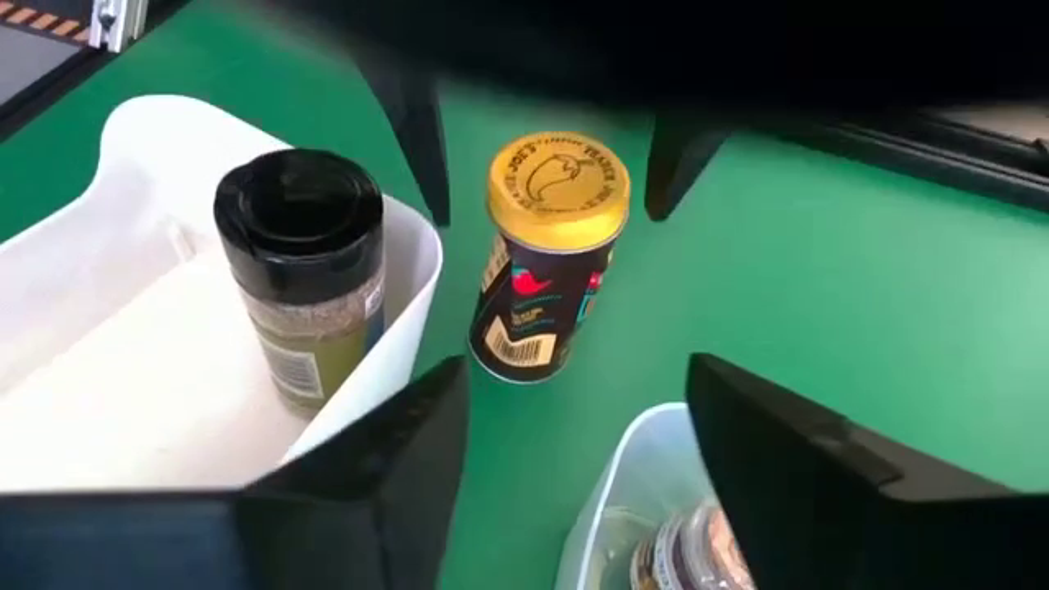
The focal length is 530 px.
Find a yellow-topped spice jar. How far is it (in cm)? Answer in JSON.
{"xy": [549, 261], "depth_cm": 17.9}
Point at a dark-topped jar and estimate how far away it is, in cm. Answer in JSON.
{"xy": [302, 246], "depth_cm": 14.0}
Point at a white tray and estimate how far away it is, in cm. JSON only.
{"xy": [133, 328], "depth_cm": 22.7}
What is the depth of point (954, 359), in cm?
31.0
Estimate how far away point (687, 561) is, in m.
0.163
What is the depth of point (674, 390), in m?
0.262
